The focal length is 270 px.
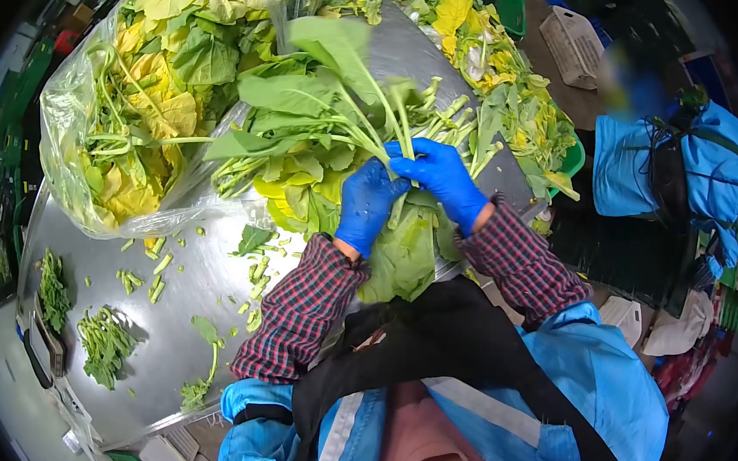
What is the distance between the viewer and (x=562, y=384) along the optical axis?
5.62 inches

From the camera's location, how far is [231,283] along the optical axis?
20.69 inches

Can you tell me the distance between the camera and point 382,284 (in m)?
0.458

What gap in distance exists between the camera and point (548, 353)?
0.651 feet

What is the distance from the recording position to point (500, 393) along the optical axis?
0.159 metres

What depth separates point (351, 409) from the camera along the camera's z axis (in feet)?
0.548

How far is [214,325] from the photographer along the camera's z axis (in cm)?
52.1

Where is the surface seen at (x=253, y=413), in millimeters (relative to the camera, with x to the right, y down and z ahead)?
(-120, 186, 211)

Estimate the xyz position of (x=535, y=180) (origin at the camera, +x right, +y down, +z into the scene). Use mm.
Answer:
(406, -128, 564)

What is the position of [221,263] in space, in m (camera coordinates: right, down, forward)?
(-0.321, 0.069, 0.524)

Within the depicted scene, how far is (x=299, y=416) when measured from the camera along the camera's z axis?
0.626ft

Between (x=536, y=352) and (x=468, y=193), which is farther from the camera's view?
(x=468, y=193)

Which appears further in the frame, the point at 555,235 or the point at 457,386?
the point at 555,235

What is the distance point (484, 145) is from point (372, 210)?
31.0 cm

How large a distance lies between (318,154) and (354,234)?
0.165m

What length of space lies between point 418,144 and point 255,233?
0.354m

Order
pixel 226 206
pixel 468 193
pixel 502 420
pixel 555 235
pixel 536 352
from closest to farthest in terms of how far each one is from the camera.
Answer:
1. pixel 502 420
2. pixel 536 352
3. pixel 468 193
4. pixel 226 206
5. pixel 555 235

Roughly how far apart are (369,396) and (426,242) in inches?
12.79

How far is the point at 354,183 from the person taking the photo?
323 millimetres

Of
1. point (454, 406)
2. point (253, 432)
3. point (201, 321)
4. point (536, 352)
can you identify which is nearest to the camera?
point (454, 406)

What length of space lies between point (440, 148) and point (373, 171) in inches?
3.45

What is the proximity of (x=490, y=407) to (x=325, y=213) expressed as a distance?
379mm
